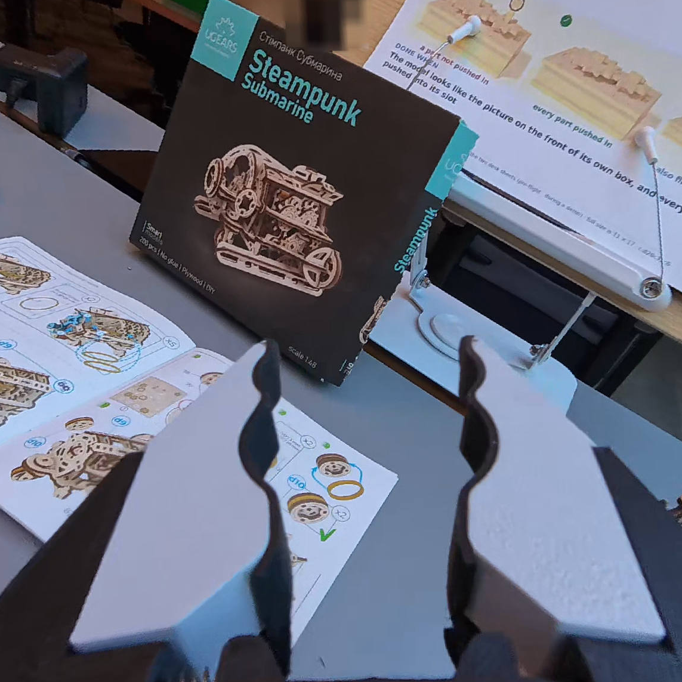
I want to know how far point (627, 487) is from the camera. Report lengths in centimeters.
I'd estimate 7.8 centimeters.
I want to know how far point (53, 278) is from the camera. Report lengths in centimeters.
I'd estimate 32.7 centimeters.
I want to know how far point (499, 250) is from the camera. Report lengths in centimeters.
I'd estimate 119.3 centimeters.
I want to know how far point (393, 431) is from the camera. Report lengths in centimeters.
I'd estimate 30.9 centimeters.
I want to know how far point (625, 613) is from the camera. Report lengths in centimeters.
I'd estimate 5.8 centimeters.
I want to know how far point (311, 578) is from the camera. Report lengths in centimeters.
I'd estimate 20.7 centimeters.
